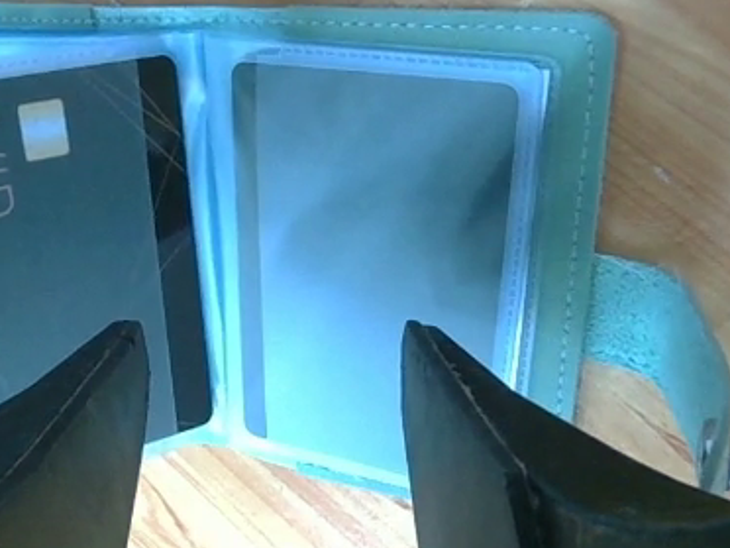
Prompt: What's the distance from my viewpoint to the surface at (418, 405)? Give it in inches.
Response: about 5.0 in

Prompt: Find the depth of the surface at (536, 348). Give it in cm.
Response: about 16.3 cm

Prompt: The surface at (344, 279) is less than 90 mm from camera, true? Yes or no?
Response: no

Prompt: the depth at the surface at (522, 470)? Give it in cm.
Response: about 8.3 cm

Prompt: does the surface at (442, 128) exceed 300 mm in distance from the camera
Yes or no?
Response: no

